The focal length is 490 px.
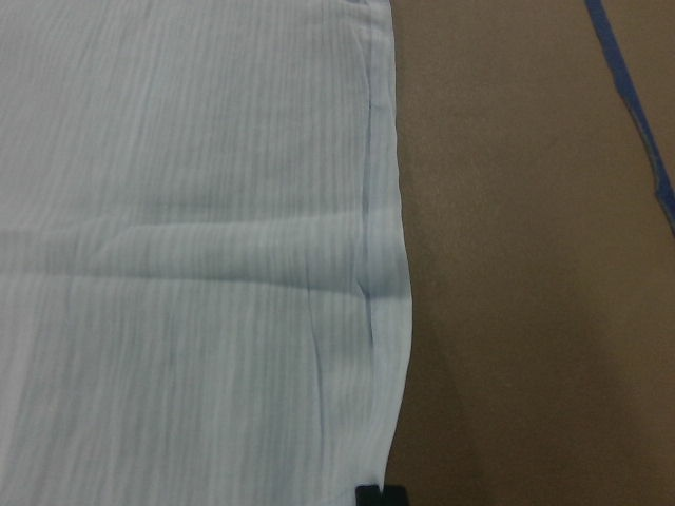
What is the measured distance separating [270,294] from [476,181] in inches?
4.37

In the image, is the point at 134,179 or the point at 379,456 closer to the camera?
the point at 379,456

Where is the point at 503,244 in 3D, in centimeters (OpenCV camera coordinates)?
(7.4, -0.3, 21.9)

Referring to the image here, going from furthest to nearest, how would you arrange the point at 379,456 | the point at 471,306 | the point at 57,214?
the point at 57,214
the point at 471,306
the point at 379,456

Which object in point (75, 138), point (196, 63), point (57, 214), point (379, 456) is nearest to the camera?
point (379, 456)

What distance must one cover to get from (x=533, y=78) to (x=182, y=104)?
0.615ft

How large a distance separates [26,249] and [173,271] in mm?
70

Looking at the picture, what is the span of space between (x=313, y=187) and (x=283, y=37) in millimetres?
103

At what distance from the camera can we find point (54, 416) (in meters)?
0.190

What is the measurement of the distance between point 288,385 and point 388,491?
0.177ft

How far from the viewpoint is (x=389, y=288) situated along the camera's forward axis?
0.684 feet

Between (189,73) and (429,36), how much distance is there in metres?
0.137

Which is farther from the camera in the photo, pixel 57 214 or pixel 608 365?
pixel 57 214

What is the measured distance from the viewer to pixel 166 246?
221 millimetres

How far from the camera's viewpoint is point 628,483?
0.577 feet

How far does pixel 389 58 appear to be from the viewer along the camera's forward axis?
268mm

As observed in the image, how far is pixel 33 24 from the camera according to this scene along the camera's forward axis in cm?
28.8

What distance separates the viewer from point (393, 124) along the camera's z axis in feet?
0.816

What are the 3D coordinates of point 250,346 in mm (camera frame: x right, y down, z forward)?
(-36, 39, 200)

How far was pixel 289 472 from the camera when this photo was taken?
18.0 cm

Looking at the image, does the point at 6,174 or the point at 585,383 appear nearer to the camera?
the point at 585,383

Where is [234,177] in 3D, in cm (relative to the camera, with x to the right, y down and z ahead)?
(-5.1, -3.6, 23.7)

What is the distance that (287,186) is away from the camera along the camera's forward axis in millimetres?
234
